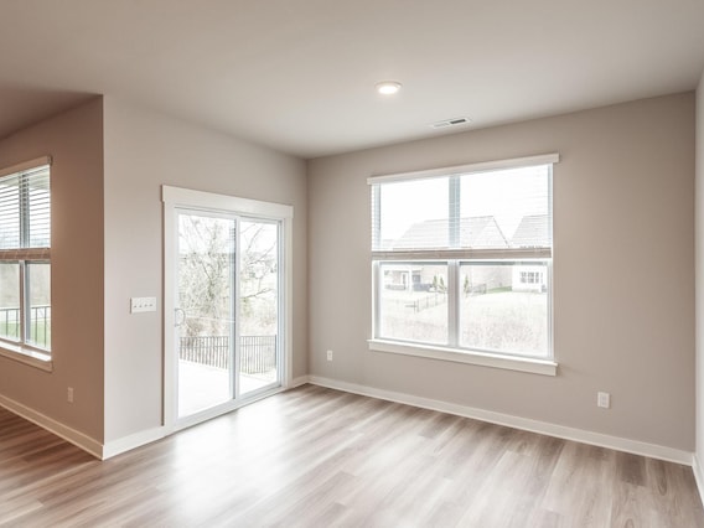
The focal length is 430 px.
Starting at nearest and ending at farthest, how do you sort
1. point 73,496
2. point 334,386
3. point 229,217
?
point 73,496, point 229,217, point 334,386

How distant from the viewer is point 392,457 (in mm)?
3189

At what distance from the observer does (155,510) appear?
2427 mm

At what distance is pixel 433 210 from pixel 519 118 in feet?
3.64

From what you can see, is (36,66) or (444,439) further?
(444,439)

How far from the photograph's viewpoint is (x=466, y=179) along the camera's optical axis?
408 cm

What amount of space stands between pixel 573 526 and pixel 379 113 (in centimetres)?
310

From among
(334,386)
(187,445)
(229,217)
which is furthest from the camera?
(334,386)

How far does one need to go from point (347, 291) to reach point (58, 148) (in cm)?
304

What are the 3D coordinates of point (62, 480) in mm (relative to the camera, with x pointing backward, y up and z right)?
(-2737, -1429, -1914)

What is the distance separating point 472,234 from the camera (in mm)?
4041

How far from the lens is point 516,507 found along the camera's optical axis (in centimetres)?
258

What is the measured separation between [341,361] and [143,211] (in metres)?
2.69

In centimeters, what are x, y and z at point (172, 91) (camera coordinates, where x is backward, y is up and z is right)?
(-302, 125, -129)

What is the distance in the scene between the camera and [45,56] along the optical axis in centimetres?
245

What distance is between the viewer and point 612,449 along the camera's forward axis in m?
3.37

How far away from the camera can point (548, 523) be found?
243cm

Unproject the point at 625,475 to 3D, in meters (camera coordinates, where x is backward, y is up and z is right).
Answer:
(-2.98, -1.44, 1.85)

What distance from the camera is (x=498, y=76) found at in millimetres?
2867

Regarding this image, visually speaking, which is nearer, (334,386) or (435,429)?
(435,429)

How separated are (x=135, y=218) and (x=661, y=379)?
13.6ft

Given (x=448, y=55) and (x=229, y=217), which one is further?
(x=229, y=217)

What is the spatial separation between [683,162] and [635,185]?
31cm
